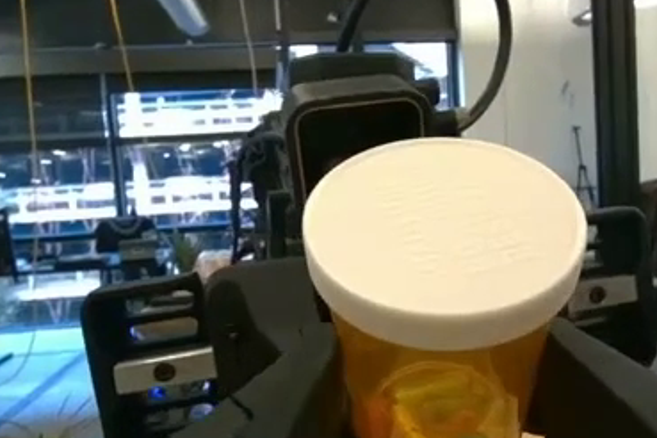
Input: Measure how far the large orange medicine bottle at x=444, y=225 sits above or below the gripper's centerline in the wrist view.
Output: 30 mm up
